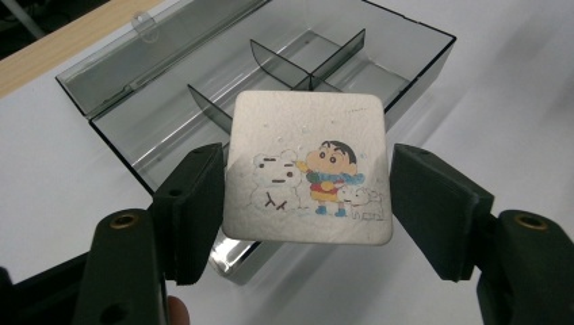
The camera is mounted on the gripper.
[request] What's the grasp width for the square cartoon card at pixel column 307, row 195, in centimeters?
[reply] Approximately 5.2 cm.
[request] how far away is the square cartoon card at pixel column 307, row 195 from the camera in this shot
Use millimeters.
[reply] It's roughly 91 mm from the lens.
